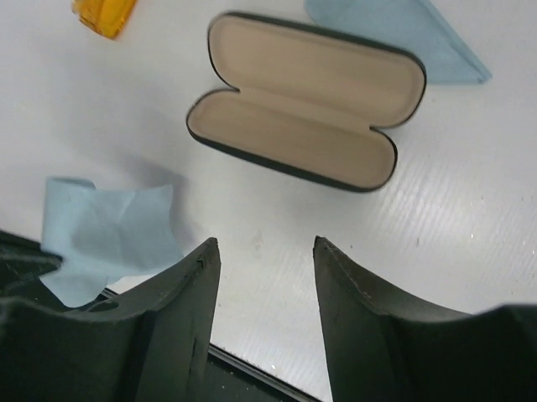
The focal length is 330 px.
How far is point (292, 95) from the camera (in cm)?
26.7
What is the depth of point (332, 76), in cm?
25.8
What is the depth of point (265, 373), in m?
0.305
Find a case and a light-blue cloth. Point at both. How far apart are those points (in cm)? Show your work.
Case: pixel (304, 108), depth ~ 26.6 cm
Light-blue cloth: pixel (111, 236), depth ~ 22.1 cm
Difference across the image ~ 16.9 cm
Depth difference = 26.6 - 22.1 = 4.5 cm
Total distance = sqrt(difference across the image**2 + depth difference**2) = sqrt(16.9**2 + 4.5**2) = 17.5 cm
